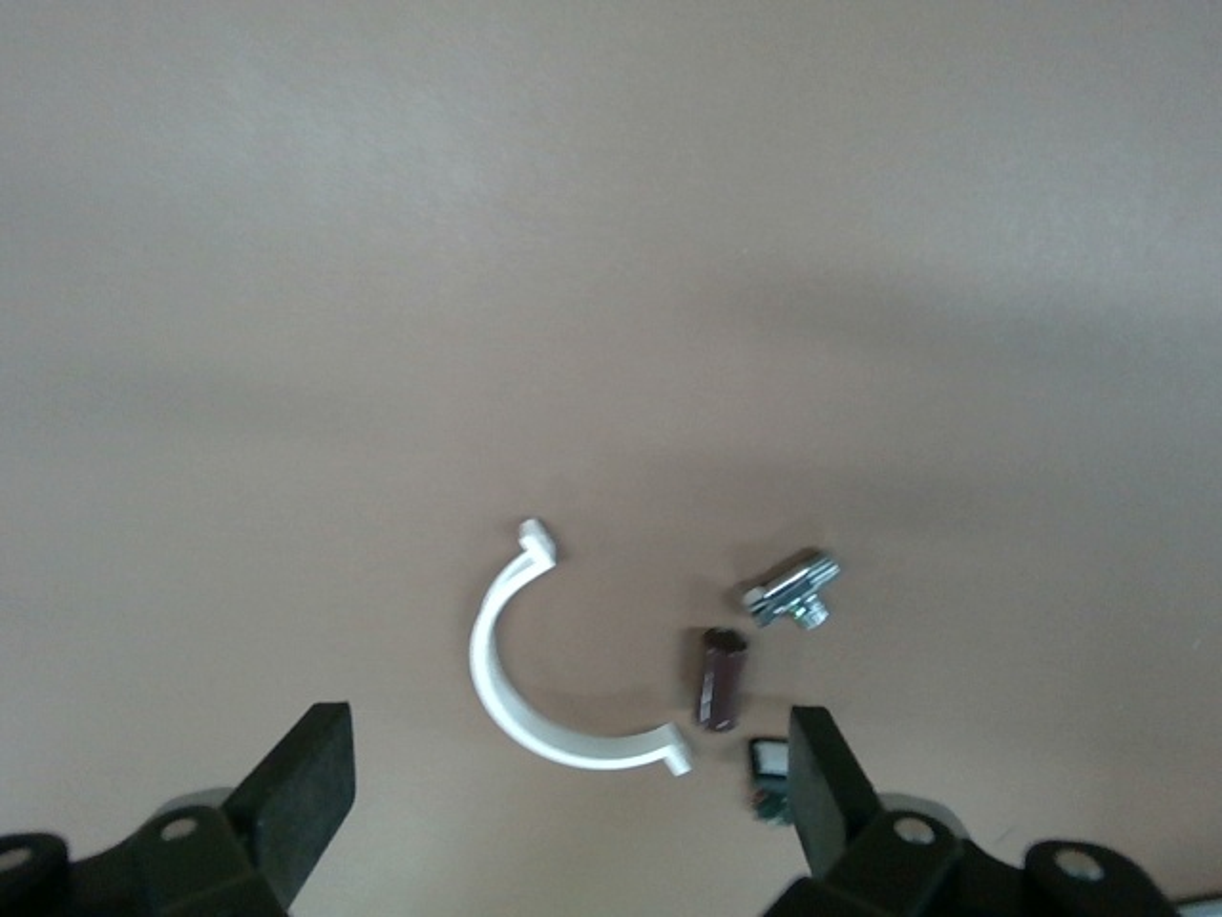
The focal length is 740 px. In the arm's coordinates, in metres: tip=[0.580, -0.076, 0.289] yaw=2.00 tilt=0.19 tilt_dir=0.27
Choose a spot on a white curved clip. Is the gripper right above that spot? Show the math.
White curved clip: at (516, 717)
Going straight down, the gripper lands at: (614, 438)
Offset right in the image ~ -0.068 m
Offset up in the image ~ -0.188 m
Image right, in the arm's axes = (cos(yaw), sin(yaw)) = (cos(2.00), sin(2.00)) = (-0.416, 0.909)
Image up, in the arm's axes = (-sin(yaw), cos(yaw)) = (-0.909, -0.416)
Move = offset right * image right + offset up * image up = -0.068 * (-0.416, 0.909) + (-0.188) * (-0.909, -0.416) = (0.199, 0.016) m
Target = tip + move = (0.580, -0.076) + (0.199, 0.016) = (0.779, -0.060) m
Length of the move = sqrt(0.199**2 + 0.016**2) = 0.200 m
Lined up (within 0.02 m)? 0.200 >= 0.02, so no
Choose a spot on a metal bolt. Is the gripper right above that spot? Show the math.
Metal bolt: at (797, 587)
Going straight down, the gripper lands at: (614, 438)
Offset right in the image ~ 0.111 m
Offset up in the image ~ -0.093 m
Image right, in the arm's axes = (cos(yaw), sin(yaw)) = (cos(2.00), sin(2.00)) = (-0.416, 0.909)
Image up, in the arm's axes = (-sin(yaw), cos(yaw)) = (-0.909, -0.416)
Move = offset right * image right + offset up * image up = 0.111 * (-0.416, 0.909) + (-0.093) * (-0.909, -0.416) = (0.038, 0.140) m
Target = tip + move = (0.580, -0.076) + (0.038, 0.140) = (0.618, 0.064) m
Length of the move = sqrt(0.038**2 + 0.140**2) = 0.145 m
Lined up (within 0.02 m)? 0.145 >= 0.02, so no
